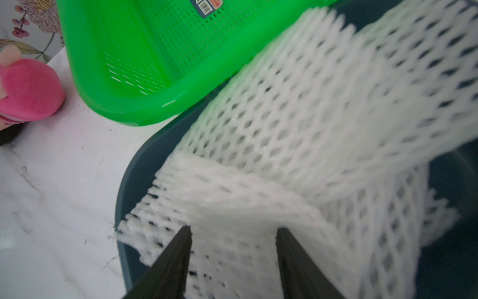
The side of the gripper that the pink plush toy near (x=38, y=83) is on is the left.
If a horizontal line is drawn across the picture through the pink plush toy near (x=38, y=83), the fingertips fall below it.
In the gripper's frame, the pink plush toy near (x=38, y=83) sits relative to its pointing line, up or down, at 5 cm up.
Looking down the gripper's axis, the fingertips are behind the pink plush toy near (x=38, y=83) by 18 cm.
